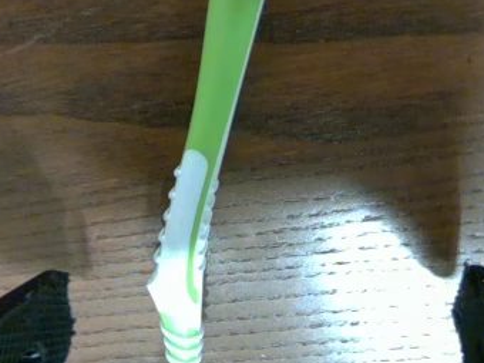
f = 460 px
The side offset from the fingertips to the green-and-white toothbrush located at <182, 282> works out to 0.013 meters to the left.
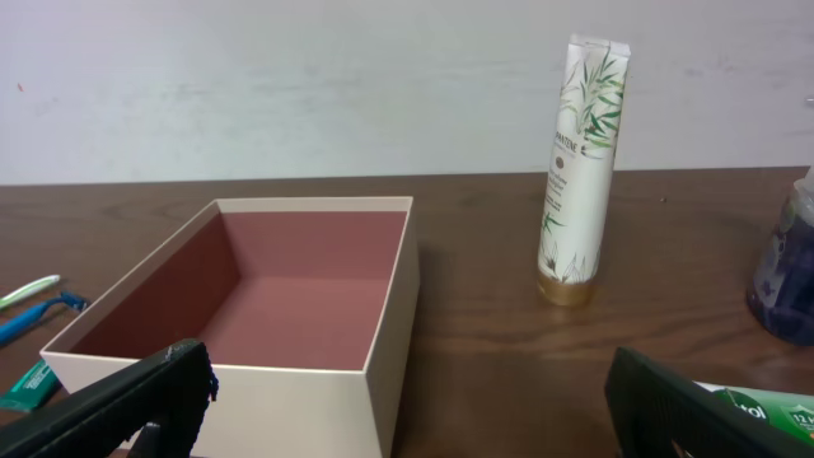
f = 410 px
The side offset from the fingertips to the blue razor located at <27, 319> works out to 0.347 meters to the left.
